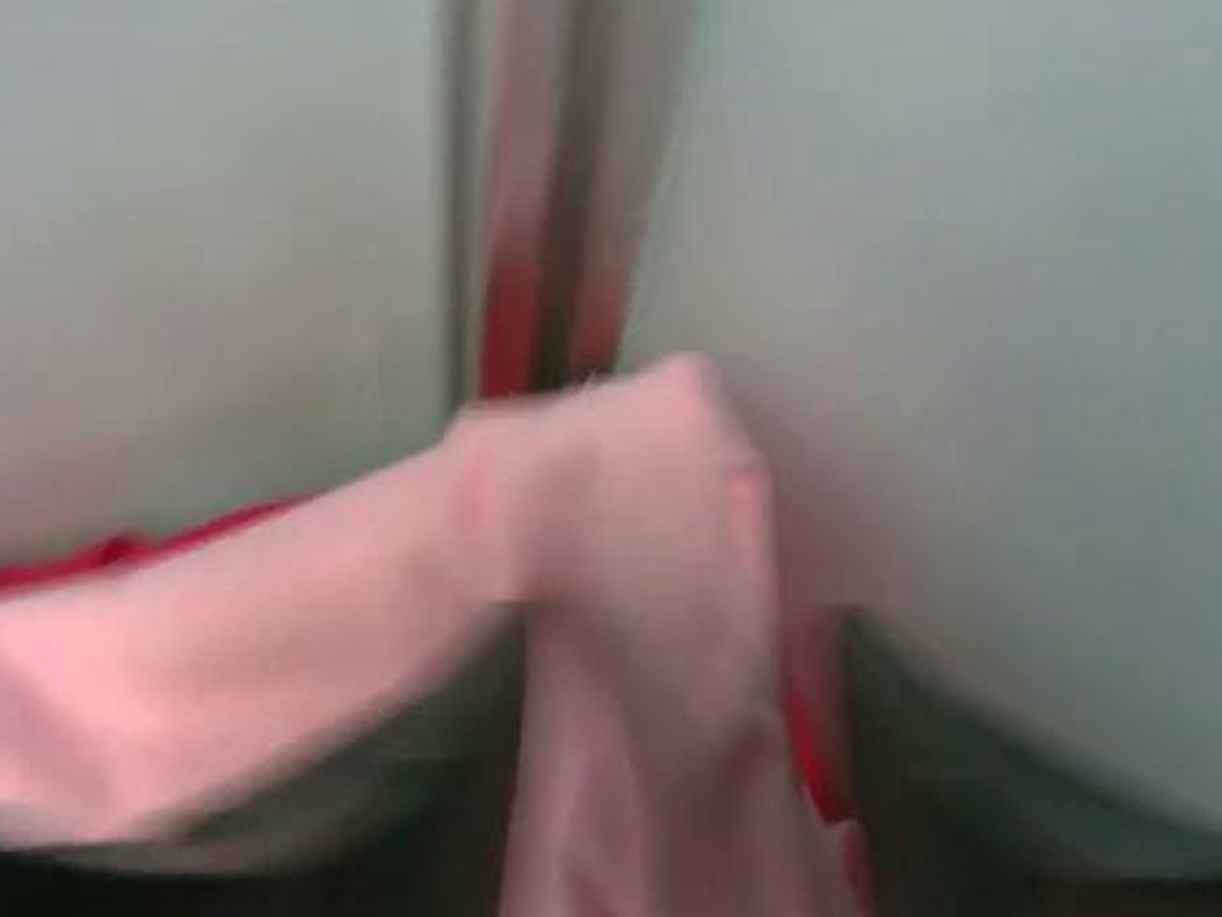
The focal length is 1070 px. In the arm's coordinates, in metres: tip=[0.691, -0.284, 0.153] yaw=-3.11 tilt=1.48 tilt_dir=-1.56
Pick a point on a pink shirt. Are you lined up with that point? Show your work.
Pink shirt: pixel (632, 648)
Spot straight below the gripper: (642, 731)
Gap right in the picture ≈ -0.003 m
Gap up in the picture ≈ 0.012 m
Picture right, in the arm's axes = (cos(yaw), sin(yaw)) = (cos(-3.11), sin(-3.11)) = (-1.000, -0.032)
Picture up, in the arm's axes = (-sin(yaw), cos(yaw)) = (0.032, -1.000)
Move = gap right × picture right + gap up × picture up = -0.003 × (-1.000, -0.032) + 0.012 × (0.032, -1.000) = (0.003, -0.012) m
New position = tip + move = (0.691, -0.284) + (0.003, -0.012) = (0.694, -0.296) m
Length of the move = √(0.003² + (-0.012)²) = 0.012 m
Lined up (within 0.02 m)? 0.012 < 0.02, so yes
